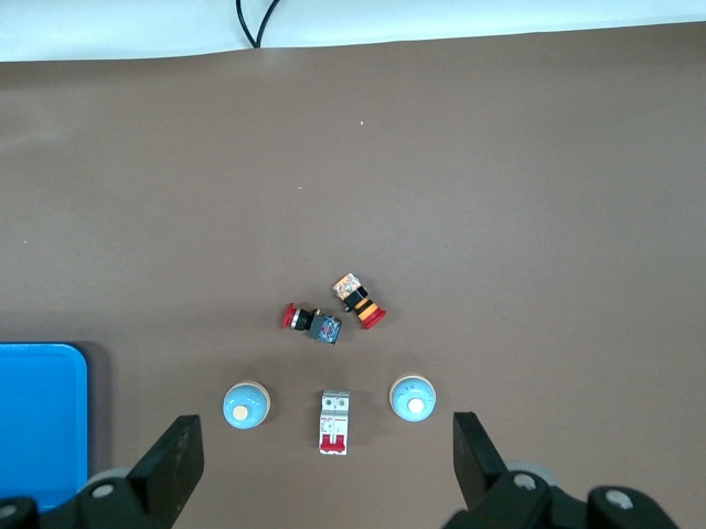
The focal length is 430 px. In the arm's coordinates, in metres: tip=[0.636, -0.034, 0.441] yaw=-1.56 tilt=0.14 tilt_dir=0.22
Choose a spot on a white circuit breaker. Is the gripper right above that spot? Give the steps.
White circuit breaker: pixel (334, 402)
Where the gripper would land: (354, 314)
Offset right in the image: about -0.026 m
Offset up in the image: about -0.115 m
Image right, in the arm's axes = (cos(yaw), sin(yaw)) = (cos(-1.56), sin(-1.56)) = (0.011, -1.000)
Image up, in the arm's axes = (-sin(yaw), cos(yaw)) = (1.000, 0.011)
Move = offset right * image right + offset up * image up = -0.026 * (0.011, -1.000) + (-0.115) * (1.000, 0.011) = (-0.115, 0.025) m
Goal = tip + move = (0.636, -0.034) + (-0.115, 0.025) = (0.521, -0.009) m
Length of the move = sqrt((-0.115)^2 + 0.025^2) = 0.118 m
Lined up (within 0.02 m)? 0.118 >= 0.02, so no
